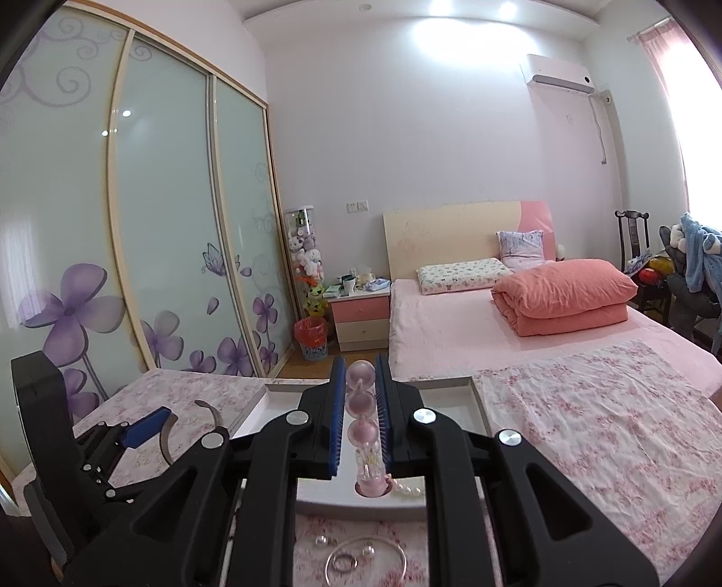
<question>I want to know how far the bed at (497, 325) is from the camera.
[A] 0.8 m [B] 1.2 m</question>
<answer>B</answer>
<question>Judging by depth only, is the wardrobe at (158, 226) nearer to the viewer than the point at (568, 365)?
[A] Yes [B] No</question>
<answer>B</answer>
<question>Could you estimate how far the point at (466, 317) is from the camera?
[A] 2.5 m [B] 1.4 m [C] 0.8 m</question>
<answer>B</answer>
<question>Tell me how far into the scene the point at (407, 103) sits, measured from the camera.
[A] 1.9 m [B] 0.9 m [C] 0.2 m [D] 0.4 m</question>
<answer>A</answer>
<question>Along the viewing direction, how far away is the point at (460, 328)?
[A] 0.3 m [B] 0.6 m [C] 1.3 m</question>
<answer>C</answer>
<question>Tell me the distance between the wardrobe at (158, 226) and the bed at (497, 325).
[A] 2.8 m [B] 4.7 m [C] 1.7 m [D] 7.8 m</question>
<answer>C</answer>
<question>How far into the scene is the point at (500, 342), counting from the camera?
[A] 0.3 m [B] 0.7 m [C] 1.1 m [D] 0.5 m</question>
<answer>C</answer>
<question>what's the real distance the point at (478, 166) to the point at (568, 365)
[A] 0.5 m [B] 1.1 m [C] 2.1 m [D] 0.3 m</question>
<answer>C</answer>
